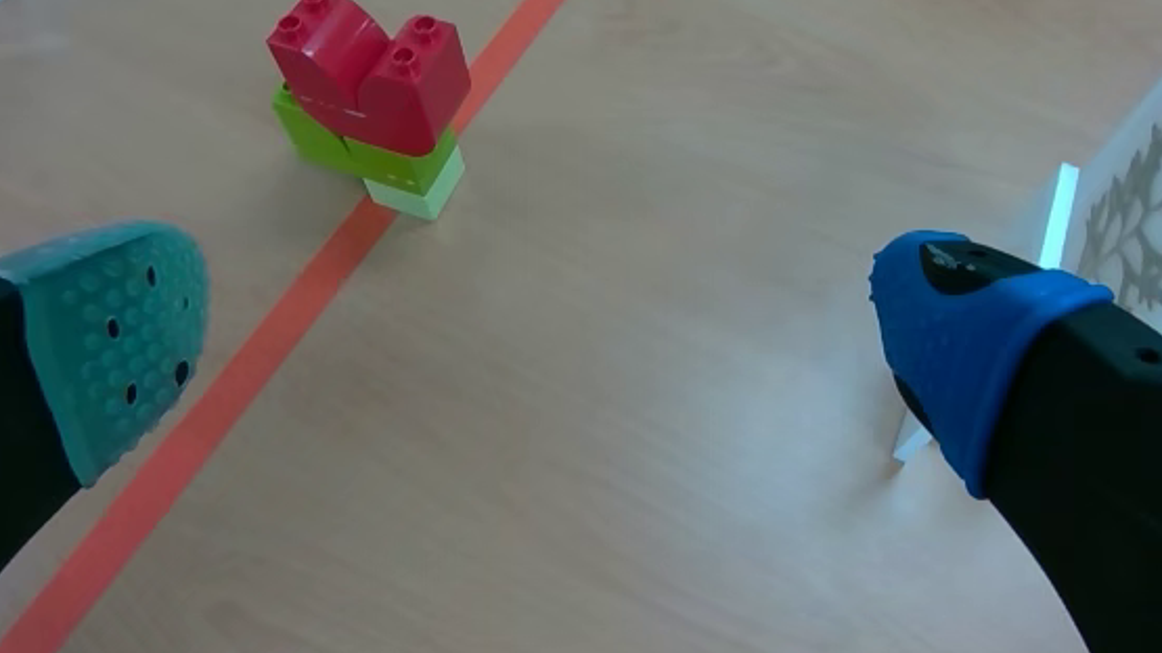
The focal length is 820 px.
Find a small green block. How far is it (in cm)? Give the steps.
Pixel: (319, 145)
Endpoints: (272, 102), (349, 172)
Span in pixels = sqrt((349 - 272)^2 + (172 - 102)^2) = 104 px
Physical span ≈ 4.5 cm
Distance = focal length * physical span / span in pixels = 820 * 4.5 / 104 = 35.5 cm
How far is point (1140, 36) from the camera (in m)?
0.428
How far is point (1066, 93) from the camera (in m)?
0.409
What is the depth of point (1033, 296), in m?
0.084
